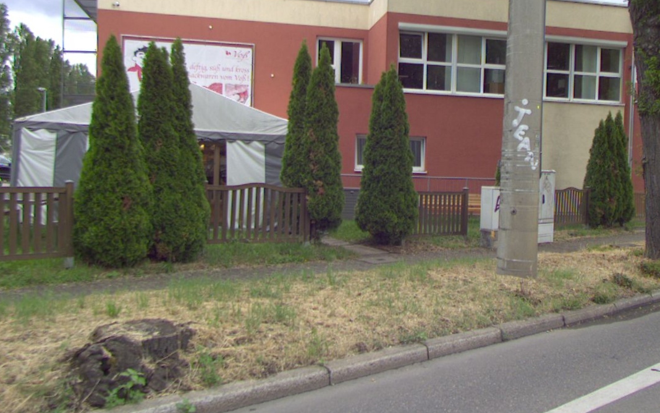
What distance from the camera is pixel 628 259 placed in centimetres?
979

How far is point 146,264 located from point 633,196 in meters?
13.9

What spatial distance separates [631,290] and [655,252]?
9.74 feet

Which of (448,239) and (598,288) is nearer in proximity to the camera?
(598,288)

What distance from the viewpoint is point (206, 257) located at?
30.6 ft

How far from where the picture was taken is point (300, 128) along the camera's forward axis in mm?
10826

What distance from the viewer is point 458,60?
62.7 feet

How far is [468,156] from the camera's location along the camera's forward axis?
62.5 feet

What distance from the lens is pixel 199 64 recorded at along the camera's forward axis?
19997 mm

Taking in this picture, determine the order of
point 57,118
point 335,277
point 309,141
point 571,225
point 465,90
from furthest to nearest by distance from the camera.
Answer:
point 465,90, point 571,225, point 57,118, point 309,141, point 335,277

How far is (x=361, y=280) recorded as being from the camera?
757 centimetres

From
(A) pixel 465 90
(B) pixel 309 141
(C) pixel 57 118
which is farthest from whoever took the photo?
(A) pixel 465 90

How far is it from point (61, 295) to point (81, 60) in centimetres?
1424

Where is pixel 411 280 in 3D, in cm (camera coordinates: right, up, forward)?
(100, -87, 752)

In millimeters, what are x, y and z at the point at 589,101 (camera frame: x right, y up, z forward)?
(8494, 3327, 19605)

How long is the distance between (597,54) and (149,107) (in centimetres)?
1635

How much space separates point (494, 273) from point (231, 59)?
14407 millimetres

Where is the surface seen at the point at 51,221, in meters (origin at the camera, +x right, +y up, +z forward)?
(-3.60, -0.19, 8.16)

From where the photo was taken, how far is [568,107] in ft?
63.9

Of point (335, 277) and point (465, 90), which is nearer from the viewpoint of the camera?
point (335, 277)

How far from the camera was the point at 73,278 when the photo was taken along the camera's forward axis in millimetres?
7912

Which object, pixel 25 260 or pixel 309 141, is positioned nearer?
pixel 25 260

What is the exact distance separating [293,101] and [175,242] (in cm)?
344
